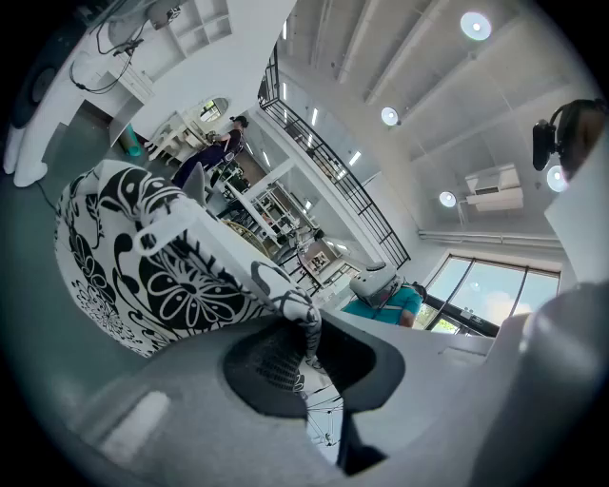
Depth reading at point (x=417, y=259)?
4.36 m

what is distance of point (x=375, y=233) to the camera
4.47 m

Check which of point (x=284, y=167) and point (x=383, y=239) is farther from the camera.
point (x=383, y=239)

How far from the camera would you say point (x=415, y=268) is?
4.12 m

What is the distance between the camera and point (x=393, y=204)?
4.77 m

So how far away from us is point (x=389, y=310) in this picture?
0.87 m

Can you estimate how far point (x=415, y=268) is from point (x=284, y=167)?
5.30 m

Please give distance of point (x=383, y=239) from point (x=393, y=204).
1.43 m

